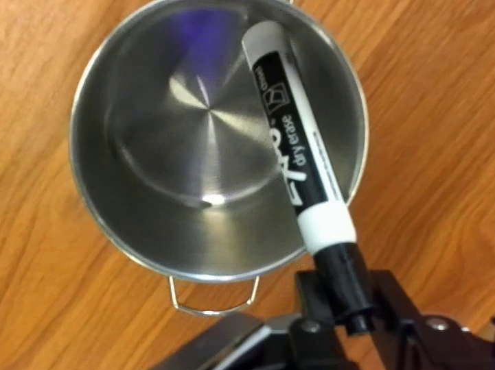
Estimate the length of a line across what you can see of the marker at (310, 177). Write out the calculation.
True span ≈ 1.5 cm
Opposite edges: (286, 186), (332, 170)
Span in pixels = √((332 − 286)² + (186 − 170)²) = 49 px
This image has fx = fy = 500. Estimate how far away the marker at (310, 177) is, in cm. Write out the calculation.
Distance from the camera = focal length × true span ÷ span in pixels = 500 × 1.5 ÷ 49 = 15.3 cm
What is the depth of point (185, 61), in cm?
20.3
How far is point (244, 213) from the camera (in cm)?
22.6
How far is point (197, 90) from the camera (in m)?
0.21
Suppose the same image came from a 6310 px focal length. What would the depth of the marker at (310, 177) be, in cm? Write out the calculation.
Distance from the camera = focal length × true span ÷ span in pixels = 6310 × 1.5 ÷ 49 = 193.2 cm
